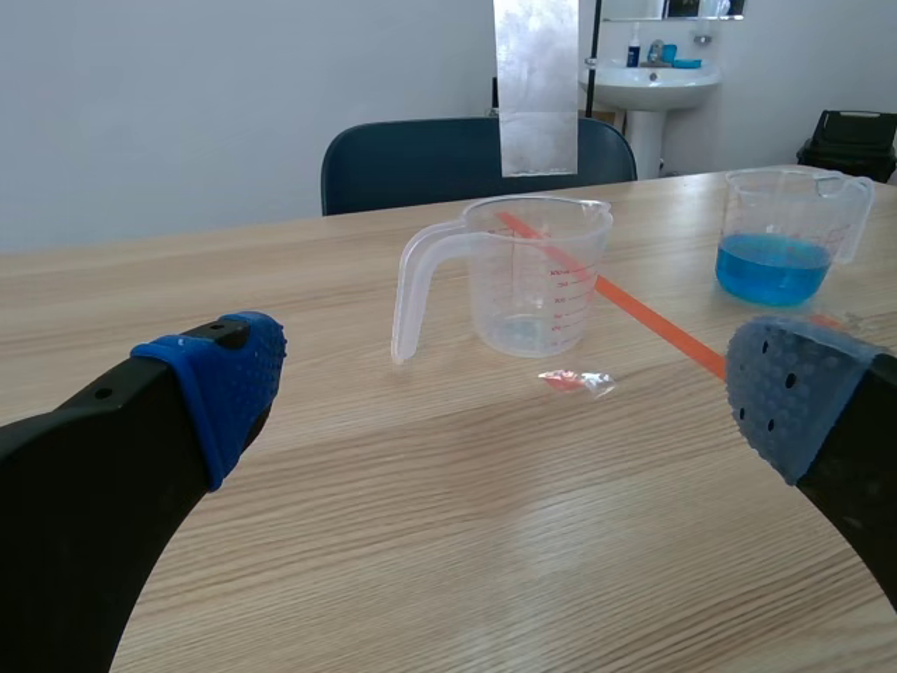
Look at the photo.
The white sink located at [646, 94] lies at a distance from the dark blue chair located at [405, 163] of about 1914 millimeters.
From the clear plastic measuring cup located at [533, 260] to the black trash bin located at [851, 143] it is 2469 millimeters.
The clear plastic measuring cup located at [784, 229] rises 84 millimeters from the table.
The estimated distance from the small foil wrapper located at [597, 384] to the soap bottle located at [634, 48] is 2594 millimeters.
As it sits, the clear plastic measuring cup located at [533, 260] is 88 millimeters tall.
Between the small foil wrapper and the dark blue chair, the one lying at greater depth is the dark blue chair.
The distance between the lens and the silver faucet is 2422 millimeters.
